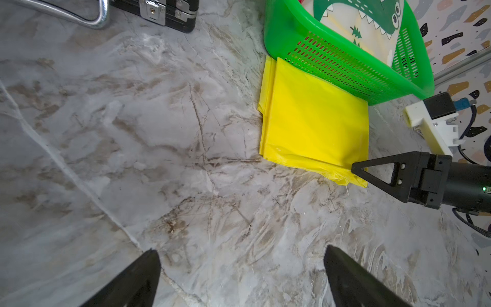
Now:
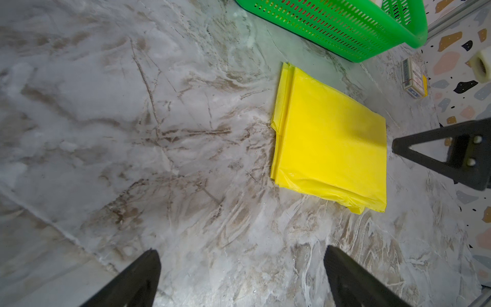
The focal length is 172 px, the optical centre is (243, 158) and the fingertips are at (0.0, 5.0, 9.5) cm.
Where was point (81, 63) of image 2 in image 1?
[154, 101]
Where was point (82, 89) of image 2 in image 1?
[153, 121]
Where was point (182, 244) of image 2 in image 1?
[218, 257]
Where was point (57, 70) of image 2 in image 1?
[138, 106]
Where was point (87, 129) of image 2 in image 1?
[154, 153]
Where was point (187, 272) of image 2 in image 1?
[220, 283]
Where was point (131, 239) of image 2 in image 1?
[178, 247]
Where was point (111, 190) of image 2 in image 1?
[166, 204]
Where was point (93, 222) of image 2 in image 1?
[152, 230]
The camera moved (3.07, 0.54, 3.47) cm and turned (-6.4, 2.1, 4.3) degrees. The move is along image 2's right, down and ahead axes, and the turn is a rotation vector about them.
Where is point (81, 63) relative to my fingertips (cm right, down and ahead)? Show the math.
Match in image 1: (154, 101)
Lens distortion: small
Corrected for the turn = (154, 101) rotated by (6.4, -2.1, -4.3) degrees = (137, 85)
Parallax in x = 137 - 81 = 56 px
Pixels from centre = 137 - 243 = -106 px
Depth = (focal length × move right - pixels from centre × move ahead) / parallax = (172 × 3.07 - (-106) × 3.47) / 56 = (528.04 - (-367.82)) / 56 = 895.86 / 56 = 16.0 cm
Right of the camera ≈ -15.1 cm
Down from the camera ≈ -8.3 cm
From the fingertips = (right, down, depth) - fingertips = (-15.1, -8.3, 16.0) - (0.0, 5.0, 9.5) = (-15.1, -13.3, 6.5) cm
Between the fingers? no
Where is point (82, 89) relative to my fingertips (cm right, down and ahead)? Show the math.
Match in image 1: (153, 121)
Lens distortion: small
Corrected for the turn = (153, 121) rotated by (6.4, -2.1, -4.3) degrees = (139, 107)
Parallax in x = 139 - 82 = 57 px
Pixels from centre = 139 - 243 = -104 px
Depth = (focal length × move right - pixels from centre × move ahead) / parallax = (172 × 3.07 - (-104) × 3.47) / 57 = (528.04 - (-360.88)) / 57 = 888.92 / 57 = 15.6 cm
Right of the camera ≈ -14.5 cm
Down from the camera ≈ -5.9 cm
From the fingertips = (right, down, depth) - fingertips = (-14.5, -5.9, 15.6) - (0.0, 5.0, 9.5) = (-14.5, -10.9, 6.1) cm
Between the fingers? no
